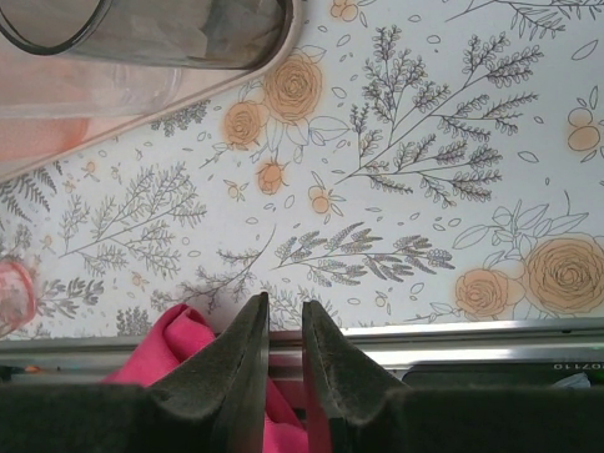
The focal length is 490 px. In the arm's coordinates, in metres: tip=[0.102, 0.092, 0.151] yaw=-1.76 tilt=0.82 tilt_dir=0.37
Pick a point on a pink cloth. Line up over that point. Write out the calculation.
Pink cloth: pixel (181, 331)
Spot straight below the gripper: (416, 239)
Offset right in the image ≈ -0.137 m
Offset up in the image ≈ -0.066 m
Image right, in the arm's axes = (cos(yaw), sin(yaw)) = (cos(-1.76), sin(-1.76)) = (-0.188, -0.982)
Image up, in the arm's axes = (-sin(yaw), cos(yaw)) = (0.982, -0.188)
Move = offset right · image right + offset up · image up = -0.137 · (-0.188, -0.982) + (-0.066) · (0.982, -0.188) = (-0.039, 0.147) m
Target = tip + move = (0.102, 0.092) + (-0.039, 0.147) = (0.063, 0.239) m
Length of the move = √((-0.039)² + 0.147²) = 0.152 m
Lined up before moving (within 0.02 m)? 0.152 ≥ 0.02, so no
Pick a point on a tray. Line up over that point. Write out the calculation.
Tray: pixel (201, 84)
Spot straight below the gripper: (416, 239)
Offset right in the image ≈ -0.143 m
Offset up in the image ≈ 0.090 m
Image right, in the arm's axes = (cos(yaw), sin(yaw)) = (cos(-1.76), sin(-1.76)) = (-0.188, -0.982)
Image up, in the arm's axes = (-sin(yaw), cos(yaw)) = (0.982, -0.188)
Move = offset right · image right + offset up · image up = -0.143 · (-0.188, -0.982) + 0.090 · (0.982, -0.188) = (0.115, 0.124) m
Target = tip + move = (0.102, 0.092) + (0.115, 0.124) = (0.217, 0.216) m
Length of the move = √(0.115² + 0.124²) = 0.169 m
Lined up before moving (within 0.02 m)? 0.169 ≥ 0.02, so no
